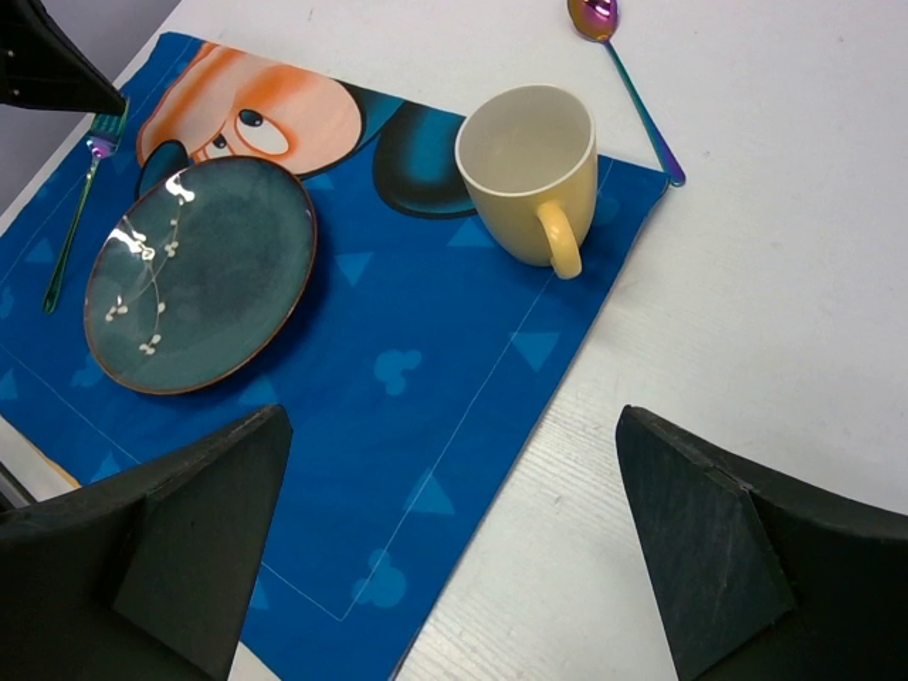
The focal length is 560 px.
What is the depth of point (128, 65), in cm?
62.0
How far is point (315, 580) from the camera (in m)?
0.352
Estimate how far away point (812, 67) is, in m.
0.397
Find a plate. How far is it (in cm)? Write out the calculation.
Pixel: (200, 275)
Opposite edges: (104, 371), (295, 179)
Apparent size = √((295 - 104)² + (371 - 179)²) = 271 px
Actual size ≈ 21.2 cm
Distance from the camera = focal length × actual size / apparent size = 560 × 21.2 / 271 = 43.8 cm
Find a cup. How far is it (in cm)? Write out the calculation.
Pixel: (525, 149)
Opposite edges: (526, 87), (526, 261)
Apparent size = 261 - 87 = 174 px
Actual size ≈ 10.7 cm
Distance from the camera = focal length × actual size / apparent size = 560 × 10.7 / 174 = 34.4 cm
